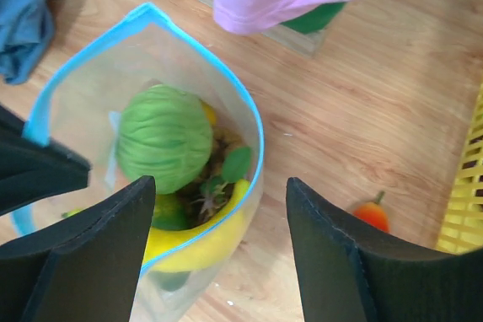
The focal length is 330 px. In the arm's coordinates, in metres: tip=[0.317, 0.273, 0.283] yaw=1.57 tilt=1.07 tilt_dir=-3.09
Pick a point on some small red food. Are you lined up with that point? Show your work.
Small red food: at (372, 214)
Where the gripper would land if lowered vertically: (250, 201)
Gap right in the picture ≈ 0.138 m
Gap up in the picture ≈ -0.016 m
Picture right, in the arm's axes = (cos(yaw), sin(yaw)) = (cos(1.57), sin(1.57)) = (0.001, 1.000)
Picture up, in the arm's axes = (-sin(yaw), cos(yaw)) = (-1.000, 0.001)
Move = gap right · picture right + gap up · picture up = 0.138 · (0.001, 1.000) + (-0.016) · (-1.000, 0.001) = (0.016, 0.138) m
New position = tip + move = (0.317, 0.273) + (0.016, 0.138) = (0.333, 0.411) m
Distance to move = √(0.016² + 0.138²) = 0.139 m
Lined up (within 0.02 m)? 0.139 ≥ 0.02, so no
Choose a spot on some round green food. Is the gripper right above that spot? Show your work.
Round green food: at (166, 136)
Where the gripper would land if lowered vertically: (250, 201)
Gap right in the picture ≈ -0.056 m
Gap up in the picture ≈ 0.046 m
Picture right, in the arm's axes = (cos(yaw), sin(yaw)) = (cos(1.57), sin(1.57)) = (0.001, 1.000)
Picture up, in the arm's axes = (-sin(yaw), cos(yaw)) = (-1.000, 0.001)
Move = gap right · picture right + gap up · picture up = -0.056 · (0.001, 1.000) + 0.046 · (-1.000, 0.001) = (-0.046, -0.056) m
New position = tip + move = (0.317, 0.273) + (-0.046, -0.056) = (0.271, 0.217) m
Distance to move = √((-0.046)² + (-0.056)²) = 0.072 m
Lined up (within 0.02 m)? 0.072 ≥ 0.02, so no
